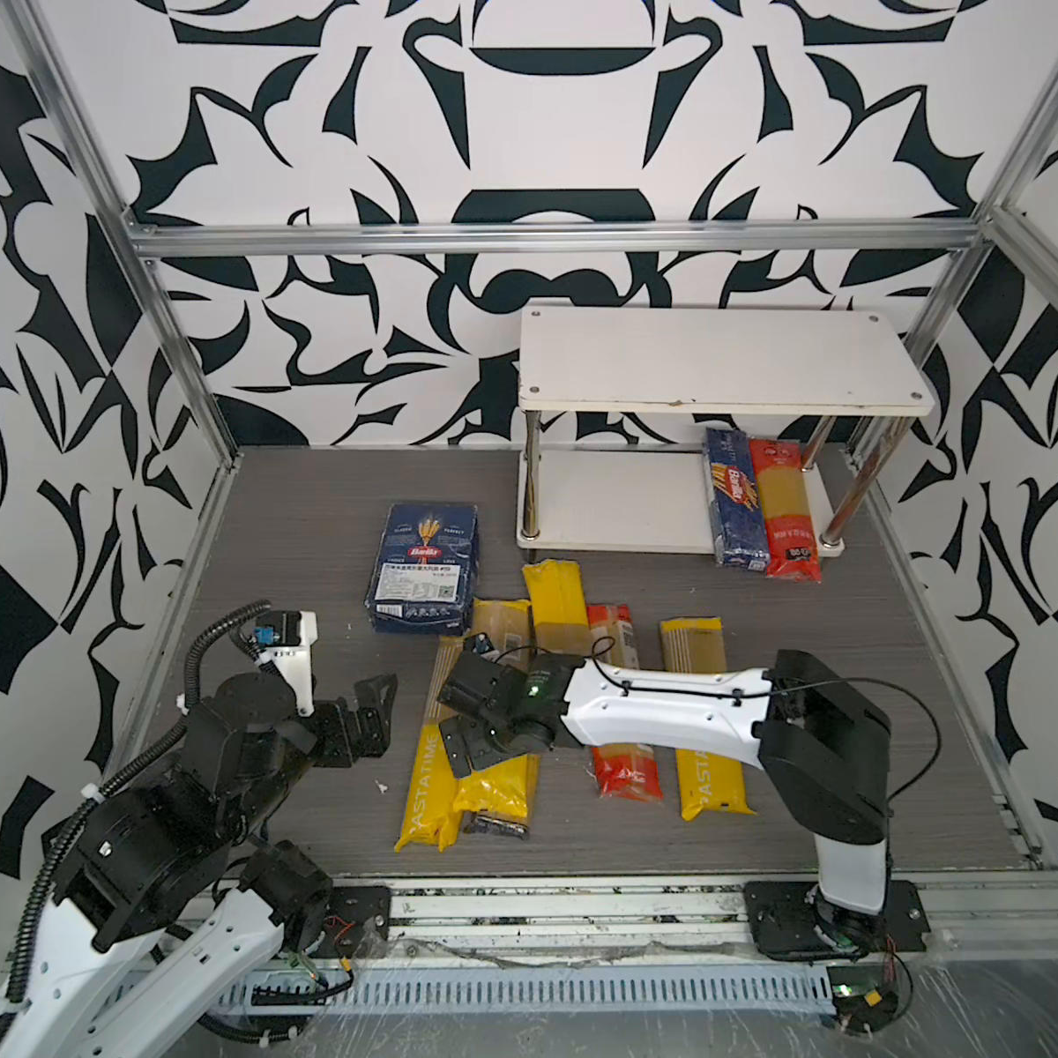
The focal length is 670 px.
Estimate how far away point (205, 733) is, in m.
0.453
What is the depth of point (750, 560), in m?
0.968
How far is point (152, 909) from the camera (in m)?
0.426
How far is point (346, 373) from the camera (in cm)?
114.7
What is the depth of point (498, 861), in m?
0.797
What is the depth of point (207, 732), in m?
0.451
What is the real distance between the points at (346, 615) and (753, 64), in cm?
89.8
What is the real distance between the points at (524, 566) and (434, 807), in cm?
38.1
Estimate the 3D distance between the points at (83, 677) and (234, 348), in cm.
55.0
